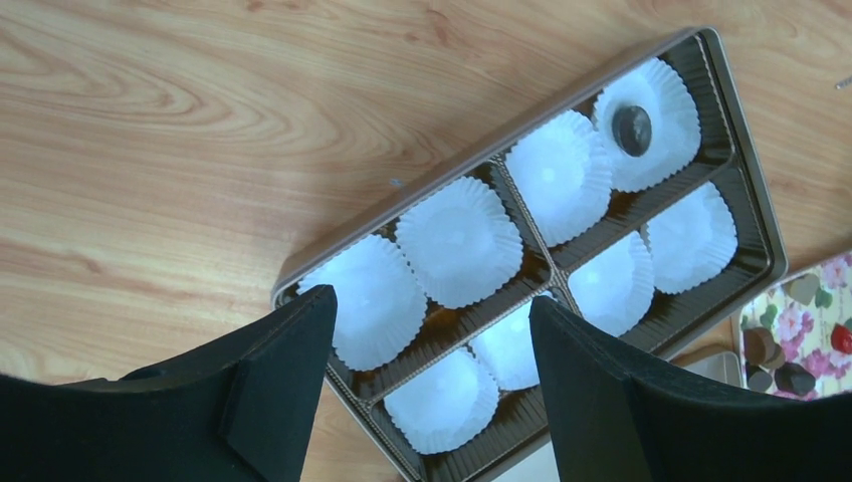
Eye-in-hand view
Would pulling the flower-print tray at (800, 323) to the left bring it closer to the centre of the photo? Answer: yes
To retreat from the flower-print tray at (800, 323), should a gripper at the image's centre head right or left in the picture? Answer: left
